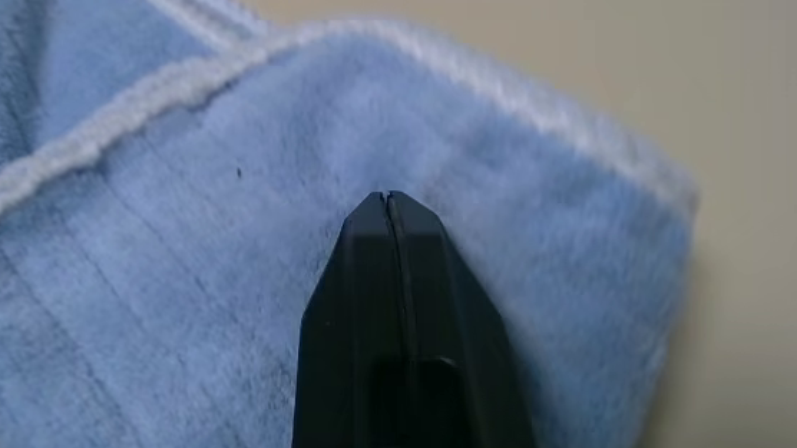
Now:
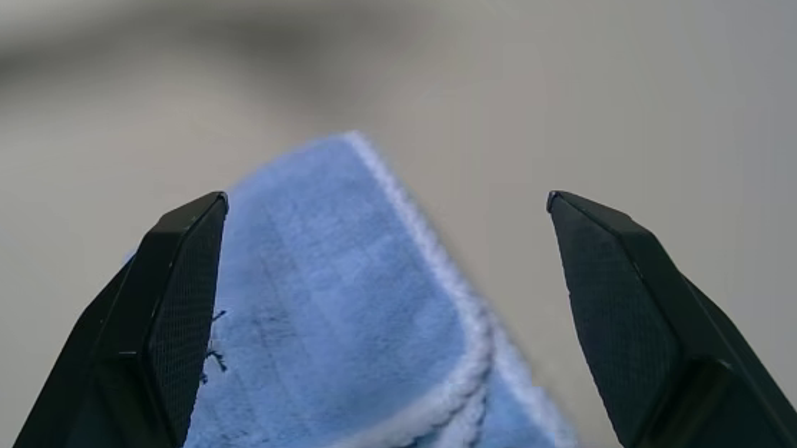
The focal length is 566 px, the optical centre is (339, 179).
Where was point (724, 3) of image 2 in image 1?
out of view
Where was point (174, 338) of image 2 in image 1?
on the gripper
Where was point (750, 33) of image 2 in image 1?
out of view
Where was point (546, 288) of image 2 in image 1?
[541, 43]
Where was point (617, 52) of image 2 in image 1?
out of view
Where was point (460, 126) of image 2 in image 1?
out of view
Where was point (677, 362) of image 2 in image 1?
on the gripper
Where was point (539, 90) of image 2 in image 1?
out of view
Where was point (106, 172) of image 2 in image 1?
out of view
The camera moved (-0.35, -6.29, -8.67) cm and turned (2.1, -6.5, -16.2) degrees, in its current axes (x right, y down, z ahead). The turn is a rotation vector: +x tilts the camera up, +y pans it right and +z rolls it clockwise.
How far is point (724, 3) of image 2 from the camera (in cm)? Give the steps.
Match in image 1: out of view, so can't triangulate
Estimated depth ≈ 30.8 cm
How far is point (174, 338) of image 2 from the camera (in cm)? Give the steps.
Match in image 1: it moves with the camera, so can't triangulate
Estimated depth ≈ 9.3 cm
